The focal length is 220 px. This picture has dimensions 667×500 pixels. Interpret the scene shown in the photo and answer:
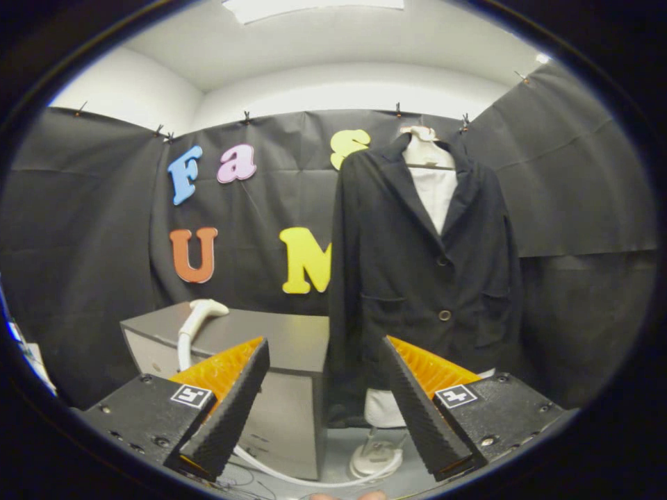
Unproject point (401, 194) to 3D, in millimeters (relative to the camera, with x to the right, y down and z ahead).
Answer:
(134, -127, 418)

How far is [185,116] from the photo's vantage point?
37.76 inches

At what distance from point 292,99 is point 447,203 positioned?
3.589ft

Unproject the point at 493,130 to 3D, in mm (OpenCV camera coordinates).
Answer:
(676, -582, 608)

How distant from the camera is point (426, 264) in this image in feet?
1.347

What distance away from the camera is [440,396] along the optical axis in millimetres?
63

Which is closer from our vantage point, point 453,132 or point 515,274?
point 515,274

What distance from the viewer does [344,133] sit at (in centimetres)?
90.2

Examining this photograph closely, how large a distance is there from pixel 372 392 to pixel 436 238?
40.0cm

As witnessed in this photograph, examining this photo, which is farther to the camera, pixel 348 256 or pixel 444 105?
pixel 444 105

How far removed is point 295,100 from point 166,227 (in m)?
1.045

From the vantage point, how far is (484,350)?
0.377 meters

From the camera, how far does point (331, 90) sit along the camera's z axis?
940 millimetres

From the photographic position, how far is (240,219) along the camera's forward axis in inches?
35.85

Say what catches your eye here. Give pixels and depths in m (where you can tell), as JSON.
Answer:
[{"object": "flat black carriage block", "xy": [146, 417]}, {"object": "square white-and-black fiducial marker", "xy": [191, 396], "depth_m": 0.056}]

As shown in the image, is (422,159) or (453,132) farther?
(453,132)

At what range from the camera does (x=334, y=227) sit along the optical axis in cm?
49.7

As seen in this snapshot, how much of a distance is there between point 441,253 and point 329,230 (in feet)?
1.825
